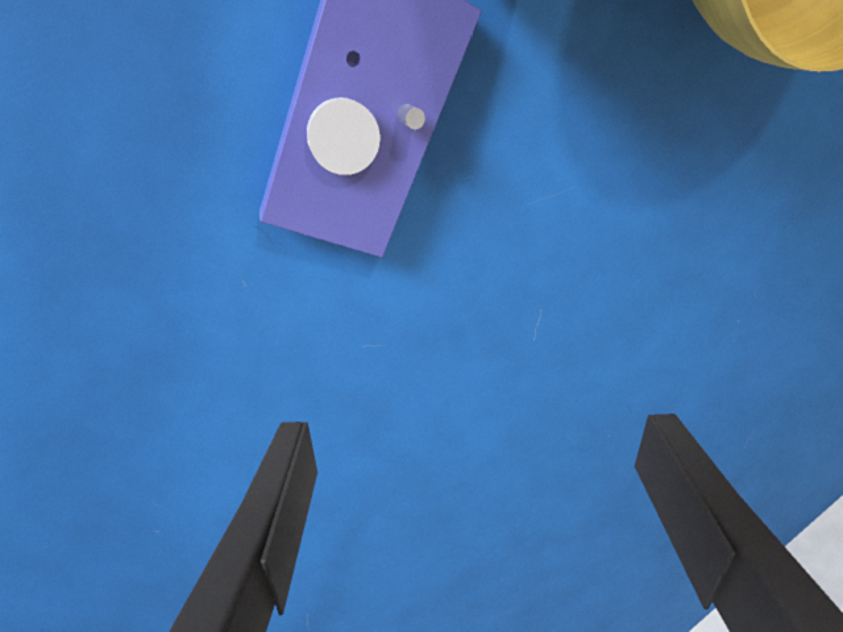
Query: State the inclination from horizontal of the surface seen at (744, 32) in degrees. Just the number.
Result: 88
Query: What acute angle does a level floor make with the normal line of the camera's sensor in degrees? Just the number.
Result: 56
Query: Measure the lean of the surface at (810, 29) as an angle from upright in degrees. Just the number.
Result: 29
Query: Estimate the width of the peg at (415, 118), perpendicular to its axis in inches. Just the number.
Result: 0.4
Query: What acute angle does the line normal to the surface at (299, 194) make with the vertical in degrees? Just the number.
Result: 0
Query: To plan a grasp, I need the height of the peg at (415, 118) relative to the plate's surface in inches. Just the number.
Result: 0.6
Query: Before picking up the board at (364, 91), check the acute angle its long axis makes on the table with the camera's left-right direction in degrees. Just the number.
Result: 66
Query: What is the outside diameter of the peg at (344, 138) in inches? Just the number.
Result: 1.3
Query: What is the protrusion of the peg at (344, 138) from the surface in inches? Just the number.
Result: 0.3
